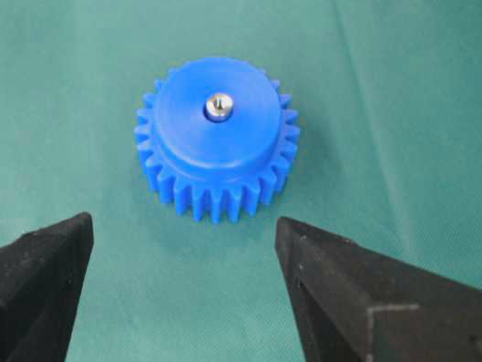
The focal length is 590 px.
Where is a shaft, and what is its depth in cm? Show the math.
Location: (218, 106)
Opposite edges: (205, 107), (232, 107)
Span in pixels = 232 - 205 = 27 px
True span ≈ 1.2 cm
Depth = focal length · true span / span in pixels = 590 · 1.2 / 27 = 26.2 cm
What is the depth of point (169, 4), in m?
0.348
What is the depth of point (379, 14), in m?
0.344
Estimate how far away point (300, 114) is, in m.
0.320
